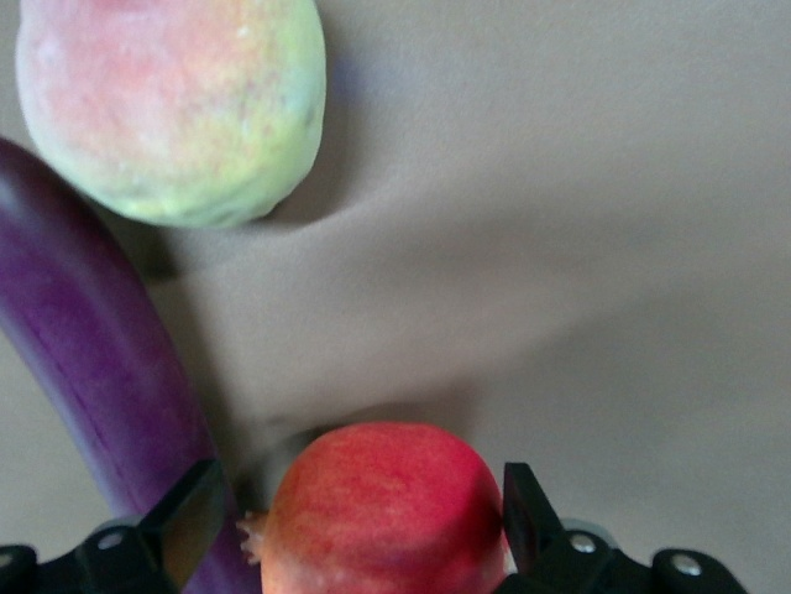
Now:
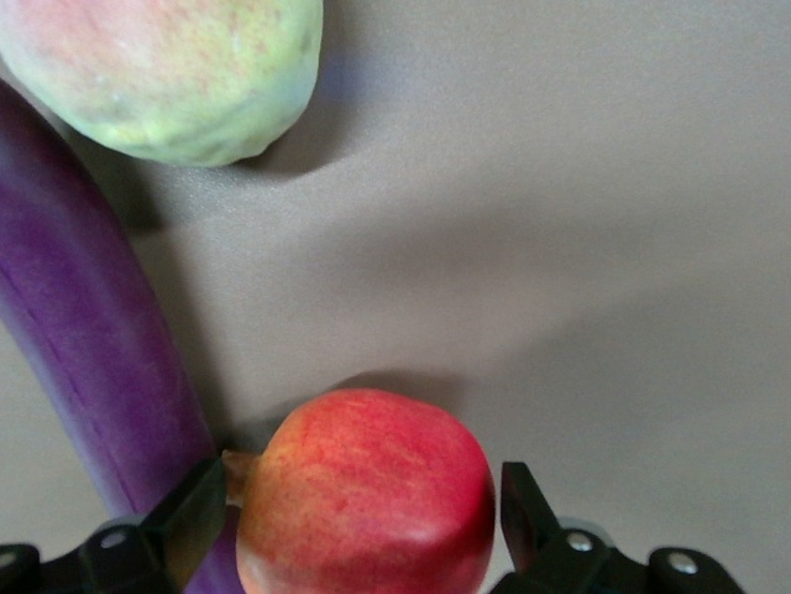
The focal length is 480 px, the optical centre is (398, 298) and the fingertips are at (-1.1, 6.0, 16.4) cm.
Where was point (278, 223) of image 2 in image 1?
[287, 269]
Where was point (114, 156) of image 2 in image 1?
[134, 223]
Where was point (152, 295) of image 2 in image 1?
[169, 343]
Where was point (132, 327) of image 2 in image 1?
[151, 375]
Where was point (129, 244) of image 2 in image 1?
[148, 296]
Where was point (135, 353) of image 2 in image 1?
[154, 399]
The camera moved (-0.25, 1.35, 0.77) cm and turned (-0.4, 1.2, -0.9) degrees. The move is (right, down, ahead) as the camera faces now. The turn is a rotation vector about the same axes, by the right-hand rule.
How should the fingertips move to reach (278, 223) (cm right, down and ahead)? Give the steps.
Same point in image 1: (287, 269)
Lens distortion: small
Without the rotation = (287, 269) rotated by (0.4, -1.2, 0.9) degrees = (277, 264)
Shift in y = 264 − 223 = 41 px
Pixels from centre = 264 − 298 = -34 px
Depth = (focal length × move down − pixels from centre × move ahead) / shift = (480 × 1.35 − (-34) × 0.77) / 41 = (648 − (-26.18)) / 41 = 674.18 / 41 = 16.4 cm
Right of the camera = (x − centre x) × depth / focal length = (278 − 398) × 16.4 / 480 = -4.1 cm
Down from the camera = (y − centre y) × depth / focal length = (223 − 298) × 16.4 / 480 = -2.6 cm
From the fingertips = (right, down, depth) − fingertips = (-4.1, -2.6, 16.4) − (-1.1, 6.0, 16.4) = (-3.0, -8.6, 0.0) cm
Would closing now pinch that exact spot? no
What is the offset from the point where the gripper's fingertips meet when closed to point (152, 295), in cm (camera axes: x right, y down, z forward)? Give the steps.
Same point in image 1: (169, 343)
Lens distortion: small
Without the rotation = (169, 343) rotated by (0.4, -1.2, 0.9) degrees = (156, 336)
Shift in y = 336 − 295 = 41 px
Pixels from centre = 336 − 298 = 38 px
Depth = (focal length × move down − pixels from centre × move ahead) / shift = (480 × 1.35 − 38 × 0.77) / 41 = (648 − 29.26) / 41 = 618.74 / 41 = 15.1 cm
Right of the camera = (x − centre x) × depth / focal length = (152 − 398) × 15.1 / 480 = -7.7 cm
Down from the camera = (y − centre y) × depth / focal length = (295 − 298) × 15.1 / 480 = -0.1 cm
From the fingertips = (right, down, depth) − fingertips = (-7.7, -0.1, 15.1) − (-1.1, 6.0, 16.4) = (-6.6, -6.1, -1.3) cm
Would closing now pinch that exact spot? no
